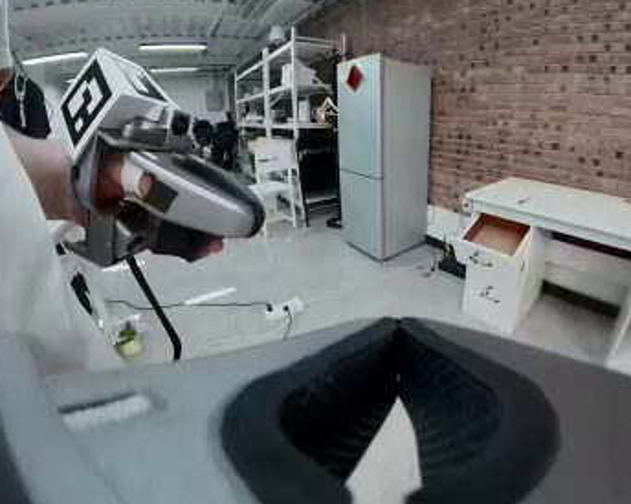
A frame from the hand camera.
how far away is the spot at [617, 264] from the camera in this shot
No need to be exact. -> 94 cm
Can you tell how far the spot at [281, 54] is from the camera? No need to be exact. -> 272 cm
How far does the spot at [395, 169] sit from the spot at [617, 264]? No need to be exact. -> 158 cm
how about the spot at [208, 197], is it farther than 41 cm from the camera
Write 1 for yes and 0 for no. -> 0
